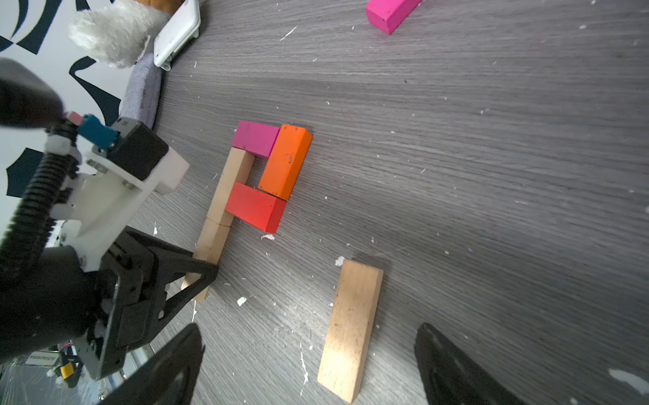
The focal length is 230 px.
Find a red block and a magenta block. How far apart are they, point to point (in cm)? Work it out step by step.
Red block: at (256, 207), depth ~ 20.5 cm
Magenta block: at (256, 138), depth ~ 22.5 cm
Difference across the image ~ 6.4 cm
Depth difference = 22.5 - 20.5 = 2.0 cm
Distance = sqrt(difference across the image**2 + depth difference**2) = sqrt(6.4**2 + 2.0**2) = 6.7 cm
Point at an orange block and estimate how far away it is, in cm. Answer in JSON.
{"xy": [285, 161], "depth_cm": 19.8}
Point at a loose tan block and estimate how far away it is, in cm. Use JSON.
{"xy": [351, 330], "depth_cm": 14.0}
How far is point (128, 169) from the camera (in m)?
0.142
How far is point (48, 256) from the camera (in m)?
0.136
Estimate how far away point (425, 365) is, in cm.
8.8
